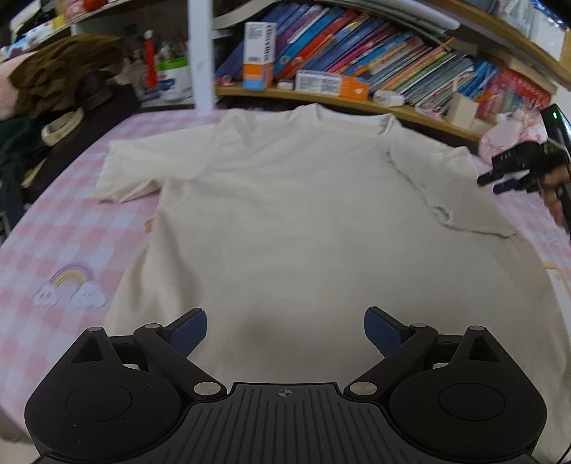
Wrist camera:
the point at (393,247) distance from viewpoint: 9.7 inches
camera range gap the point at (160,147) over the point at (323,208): 3.3 inches
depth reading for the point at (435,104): 18.4 inches
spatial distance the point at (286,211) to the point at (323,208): 1.6 inches
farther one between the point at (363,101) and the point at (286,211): The point at (363,101)
